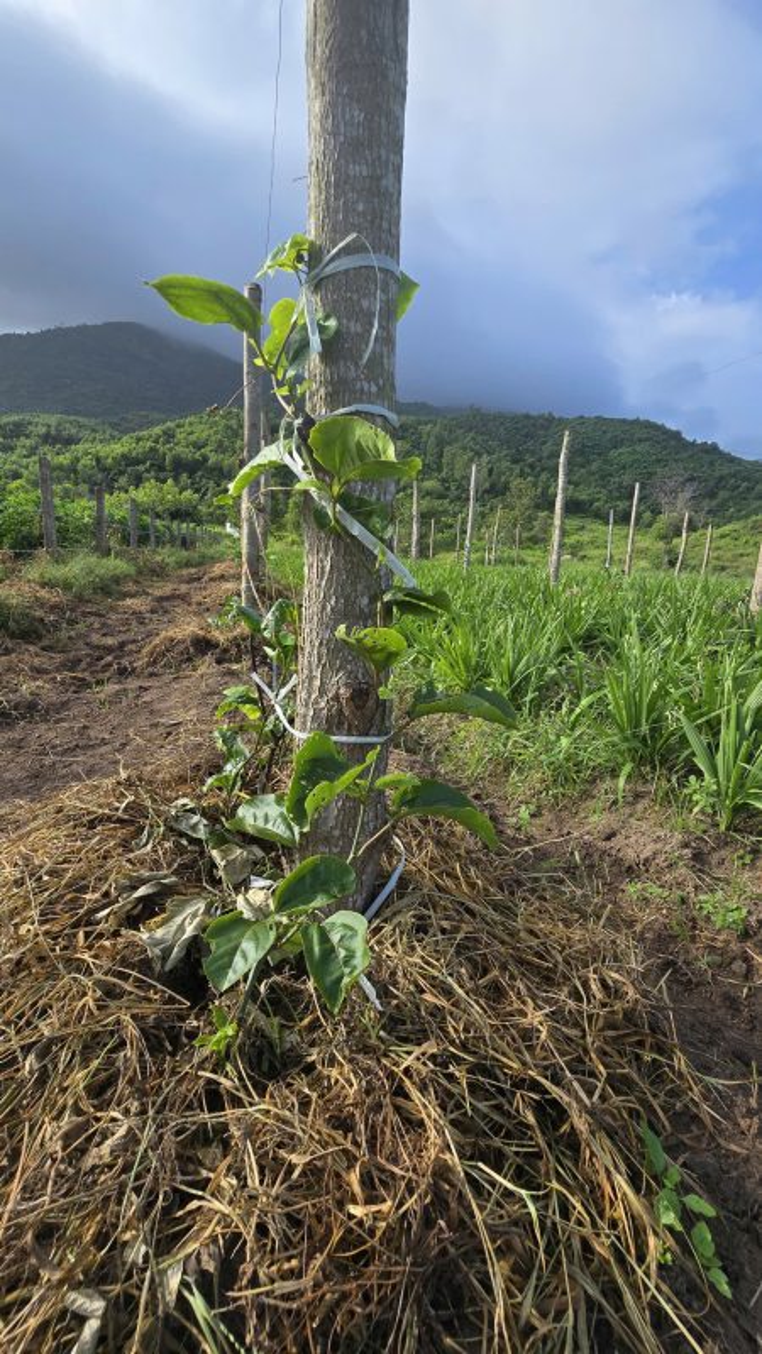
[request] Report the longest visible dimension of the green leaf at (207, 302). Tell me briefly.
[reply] At its longest, the green leaf at (207, 302) measures roughly 15 centimeters.
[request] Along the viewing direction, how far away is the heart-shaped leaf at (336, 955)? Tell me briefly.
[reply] The estimated depth of the heart-shaped leaf at (336, 955) from the camera is 81 centimeters.
